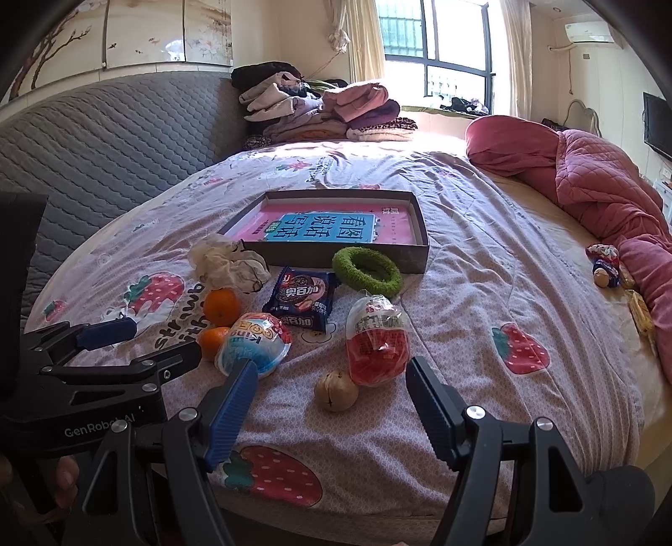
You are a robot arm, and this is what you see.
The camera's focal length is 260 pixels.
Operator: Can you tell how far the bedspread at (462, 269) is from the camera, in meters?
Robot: 0.302 m.
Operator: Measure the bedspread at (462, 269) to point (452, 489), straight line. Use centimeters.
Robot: 25.7 cm.
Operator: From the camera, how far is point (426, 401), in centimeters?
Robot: 8.9 cm.
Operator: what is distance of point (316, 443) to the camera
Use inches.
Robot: 6.2 in.
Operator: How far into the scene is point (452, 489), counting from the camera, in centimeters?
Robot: 12.7 cm.
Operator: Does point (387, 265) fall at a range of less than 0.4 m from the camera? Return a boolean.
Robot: True
